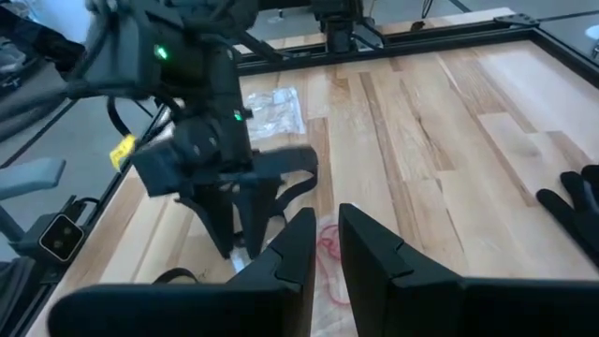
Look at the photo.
**Question:** The gripper tips — how far from the black glove at (578, 218)? Roughly is fine.
**Answer:** 323 millimeters

